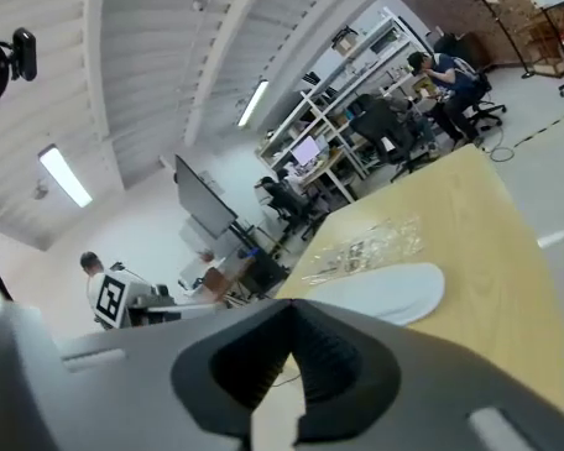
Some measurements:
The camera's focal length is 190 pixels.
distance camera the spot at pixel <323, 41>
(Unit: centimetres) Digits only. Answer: 236.3
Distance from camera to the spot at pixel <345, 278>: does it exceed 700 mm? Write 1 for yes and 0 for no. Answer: 0
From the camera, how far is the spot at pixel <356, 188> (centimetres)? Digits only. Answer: 299.1
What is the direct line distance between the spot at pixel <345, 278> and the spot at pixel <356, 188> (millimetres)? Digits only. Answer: 2965
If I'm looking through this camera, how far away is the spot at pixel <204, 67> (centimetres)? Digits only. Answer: 192.2
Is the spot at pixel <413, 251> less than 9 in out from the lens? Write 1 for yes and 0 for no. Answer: 0
